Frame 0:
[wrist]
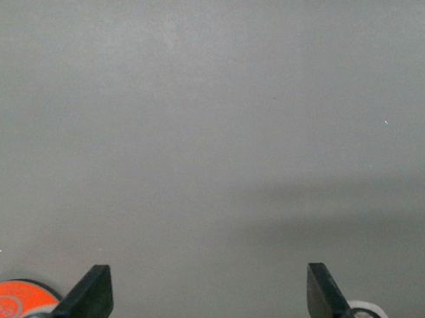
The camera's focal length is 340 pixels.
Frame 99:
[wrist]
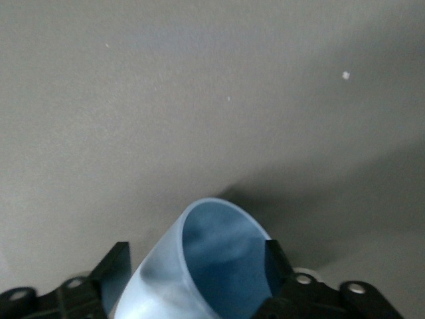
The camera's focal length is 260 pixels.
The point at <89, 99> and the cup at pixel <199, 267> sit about 5 inches from each other.
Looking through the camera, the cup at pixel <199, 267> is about 7 inches away.
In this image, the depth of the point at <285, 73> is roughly 6 inches.
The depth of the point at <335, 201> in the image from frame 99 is 6 inches.
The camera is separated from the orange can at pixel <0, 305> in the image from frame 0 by 23 inches.
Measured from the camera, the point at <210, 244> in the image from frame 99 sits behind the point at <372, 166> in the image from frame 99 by 1 inch.
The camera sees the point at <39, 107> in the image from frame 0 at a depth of 23 inches.
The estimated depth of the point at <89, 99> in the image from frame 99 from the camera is 7 inches.
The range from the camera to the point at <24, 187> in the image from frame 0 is 24 inches.
